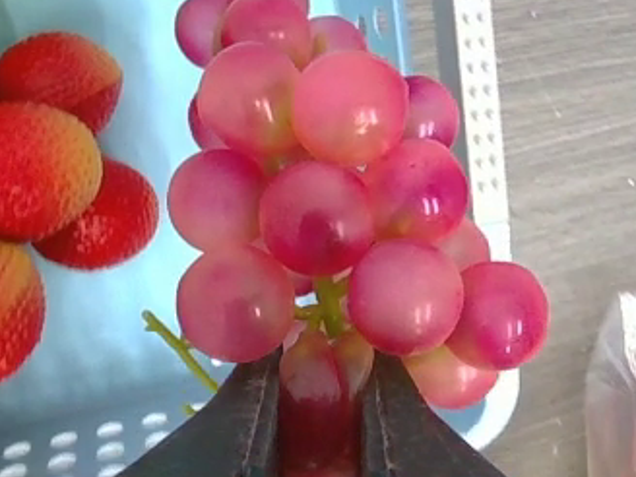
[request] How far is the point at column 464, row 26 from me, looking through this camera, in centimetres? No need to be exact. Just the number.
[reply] 20
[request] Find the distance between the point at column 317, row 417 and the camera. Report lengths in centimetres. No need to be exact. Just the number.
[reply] 12
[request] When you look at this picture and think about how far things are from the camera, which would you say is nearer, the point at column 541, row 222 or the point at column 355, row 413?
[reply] point at column 355, row 413
